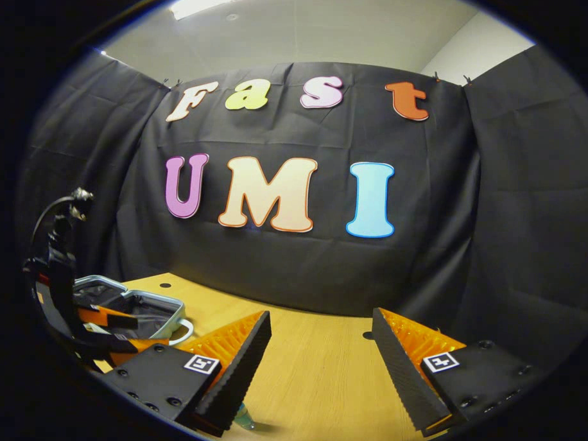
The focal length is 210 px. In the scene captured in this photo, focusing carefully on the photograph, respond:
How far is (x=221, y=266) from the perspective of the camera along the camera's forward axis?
789 mm

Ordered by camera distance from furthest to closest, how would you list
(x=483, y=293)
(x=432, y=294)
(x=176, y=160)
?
(x=176, y=160) > (x=432, y=294) > (x=483, y=293)

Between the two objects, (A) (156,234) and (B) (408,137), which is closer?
(B) (408,137)

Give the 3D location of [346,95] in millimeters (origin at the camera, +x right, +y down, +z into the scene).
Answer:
(209, -631, 741)

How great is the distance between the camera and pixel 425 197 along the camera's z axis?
25.42 inches

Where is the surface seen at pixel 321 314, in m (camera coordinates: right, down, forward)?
(0.094, 0.403, 0.697)

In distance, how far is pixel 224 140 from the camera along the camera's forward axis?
80.8 cm

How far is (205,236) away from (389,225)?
0.710m

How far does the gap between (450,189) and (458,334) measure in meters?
0.714

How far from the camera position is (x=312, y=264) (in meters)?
0.712

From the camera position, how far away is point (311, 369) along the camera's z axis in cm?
38.2

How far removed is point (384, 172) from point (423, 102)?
1.651ft

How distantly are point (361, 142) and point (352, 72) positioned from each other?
49.9cm

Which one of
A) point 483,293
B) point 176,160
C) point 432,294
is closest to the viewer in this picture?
point 483,293

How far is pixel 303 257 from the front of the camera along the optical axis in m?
0.720

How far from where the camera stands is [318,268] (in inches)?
27.87

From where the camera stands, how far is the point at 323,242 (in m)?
0.706

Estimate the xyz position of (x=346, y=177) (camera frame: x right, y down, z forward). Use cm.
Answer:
(18.5, -17.7, 71.0)

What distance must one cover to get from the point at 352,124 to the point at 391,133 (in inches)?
6.57

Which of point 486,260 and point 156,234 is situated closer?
point 486,260

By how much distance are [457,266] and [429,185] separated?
40.2 centimetres

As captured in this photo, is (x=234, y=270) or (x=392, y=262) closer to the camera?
(x=392, y=262)

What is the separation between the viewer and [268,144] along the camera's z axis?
774mm
